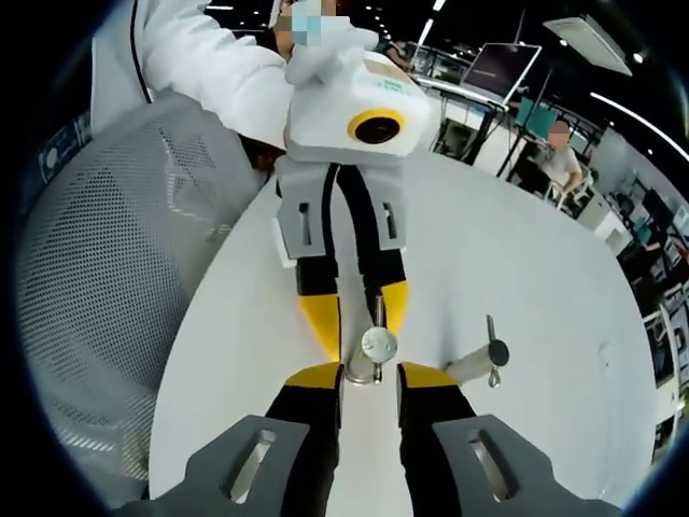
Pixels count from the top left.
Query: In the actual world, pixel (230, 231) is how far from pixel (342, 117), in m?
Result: Looks like 0.212 meters.
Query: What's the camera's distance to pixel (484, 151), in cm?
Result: The depth is 162.0 centimeters.
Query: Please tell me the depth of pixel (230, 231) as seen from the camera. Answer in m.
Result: 0.242 meters from the camera.
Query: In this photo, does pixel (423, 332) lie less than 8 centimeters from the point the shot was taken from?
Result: no
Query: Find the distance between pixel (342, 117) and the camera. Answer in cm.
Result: It's about 9.0 centimeters away.
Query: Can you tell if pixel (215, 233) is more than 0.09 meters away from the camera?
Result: yes
